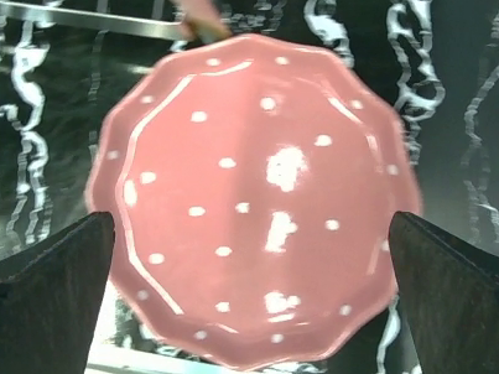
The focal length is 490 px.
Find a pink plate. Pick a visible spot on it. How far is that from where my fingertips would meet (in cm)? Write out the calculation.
Where the fingertips would meet: pixel (250, 224), depth ~ 14.9 cm
Pink plate: pixel (253, 175), depth ~ 29.9 cm
Forward = object depth - fingertip depth = 29.9 - 14.9 = 15.0 cm
Right of the fingertips ~ 0.0 cm
Down from the fingertips ~ -1.1 cm
Straight-line distance = sqrt(forward**2 + right**2 + down**2) = sqrt(15.0**2 + 0.0**2 + (-1.1)**2) = 15.0 cm
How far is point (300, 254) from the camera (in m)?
0.293
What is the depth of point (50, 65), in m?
0.359
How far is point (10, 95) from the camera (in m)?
0.363
